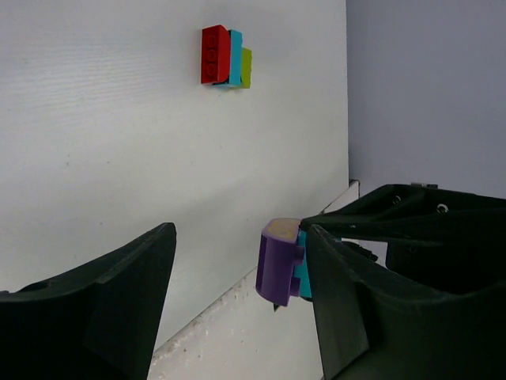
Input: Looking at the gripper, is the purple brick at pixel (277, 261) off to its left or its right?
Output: right
